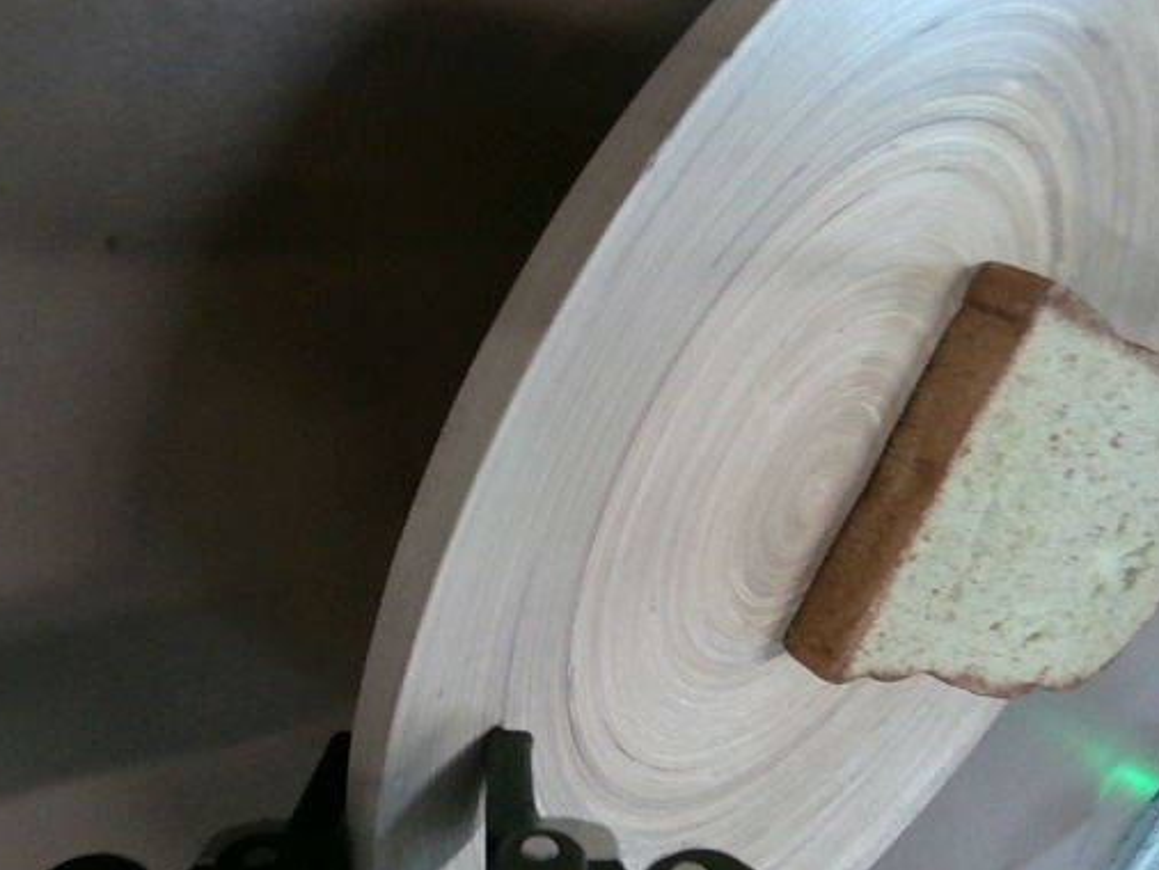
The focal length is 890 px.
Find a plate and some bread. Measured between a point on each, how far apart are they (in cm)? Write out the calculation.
Plate: at (708, 575), depth ≈ 18.8 cm
Bread: at (1015, 507), depth ≈ 22.0 cm
Offset across the image ≈ 8.6 cm
Depth offset = 22.0 − 18.8 = 3.2 cm
Distance = √(offset across the image² + depth offset²) = √(8.6² + 3.2²) = 9.2 cm
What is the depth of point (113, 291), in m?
0.119
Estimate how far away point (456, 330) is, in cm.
15.3
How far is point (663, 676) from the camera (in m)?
0.191
